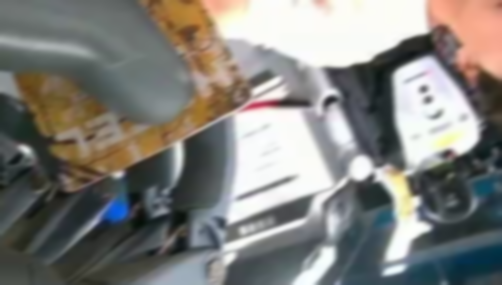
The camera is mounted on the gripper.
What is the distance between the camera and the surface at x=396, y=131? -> roughly 1.77 meters
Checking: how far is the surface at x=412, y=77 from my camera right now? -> roughly 1.75 meters
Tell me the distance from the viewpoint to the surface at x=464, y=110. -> roughly 1.75 meters
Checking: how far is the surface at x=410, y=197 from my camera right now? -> roughly 1.85 meters
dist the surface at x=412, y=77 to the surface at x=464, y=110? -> roughly 0.20 meters
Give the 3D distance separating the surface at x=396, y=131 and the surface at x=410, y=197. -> roughly 0.27 meters
